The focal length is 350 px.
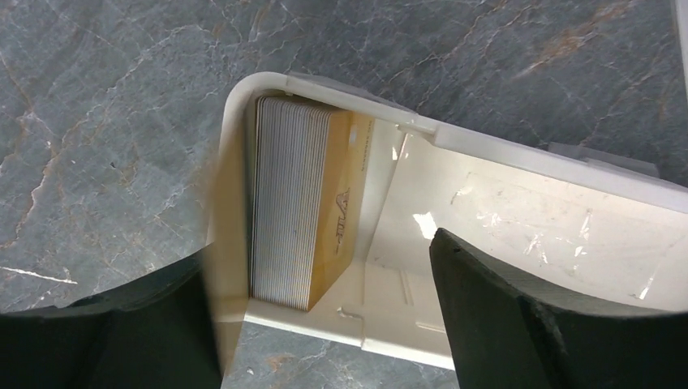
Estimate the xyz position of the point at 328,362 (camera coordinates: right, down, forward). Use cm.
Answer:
(-0.9, 10.9, 22.9)

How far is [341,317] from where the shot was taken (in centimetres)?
15.0

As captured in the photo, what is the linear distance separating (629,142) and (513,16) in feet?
0.288

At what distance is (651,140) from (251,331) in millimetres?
246

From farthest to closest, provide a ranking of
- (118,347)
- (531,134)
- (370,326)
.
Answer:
(531,134) > (370,326) > (118,347)

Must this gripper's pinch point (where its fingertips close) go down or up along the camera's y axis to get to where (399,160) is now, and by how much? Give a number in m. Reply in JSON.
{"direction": "up", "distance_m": 0.035}

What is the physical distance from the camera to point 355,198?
0.551 ft

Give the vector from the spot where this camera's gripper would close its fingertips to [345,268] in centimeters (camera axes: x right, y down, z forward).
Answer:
(0.3, 2.2, 3.5)

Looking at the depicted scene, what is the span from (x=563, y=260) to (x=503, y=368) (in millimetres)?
133

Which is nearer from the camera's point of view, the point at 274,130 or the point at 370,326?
the point at 274,130

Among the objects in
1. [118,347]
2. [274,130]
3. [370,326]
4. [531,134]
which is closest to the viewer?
[118,347]

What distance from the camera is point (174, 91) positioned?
175mm

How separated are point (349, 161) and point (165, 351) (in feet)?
0.299

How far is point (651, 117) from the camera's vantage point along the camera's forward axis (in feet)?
0.558

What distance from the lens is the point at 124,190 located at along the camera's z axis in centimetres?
19.4

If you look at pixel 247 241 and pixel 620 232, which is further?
pixel 620 232

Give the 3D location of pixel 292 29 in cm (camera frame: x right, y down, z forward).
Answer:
(-2.3, -7.8, 16.3)

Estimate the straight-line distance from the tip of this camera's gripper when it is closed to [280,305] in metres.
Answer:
0.037

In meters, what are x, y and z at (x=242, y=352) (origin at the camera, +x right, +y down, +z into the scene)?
(-0.065, 0.102, 0.228)

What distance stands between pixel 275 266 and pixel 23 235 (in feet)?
0.587

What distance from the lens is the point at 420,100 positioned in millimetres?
171

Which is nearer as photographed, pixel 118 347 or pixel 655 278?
pixel 118 347

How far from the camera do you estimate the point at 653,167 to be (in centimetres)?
17.7

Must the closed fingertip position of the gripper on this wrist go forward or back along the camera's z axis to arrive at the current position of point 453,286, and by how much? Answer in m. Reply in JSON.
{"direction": "back", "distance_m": 0.028}

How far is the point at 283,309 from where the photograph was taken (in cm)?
14.0

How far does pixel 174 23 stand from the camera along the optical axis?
0.164 metres

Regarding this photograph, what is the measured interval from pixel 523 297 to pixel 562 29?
0.465ft
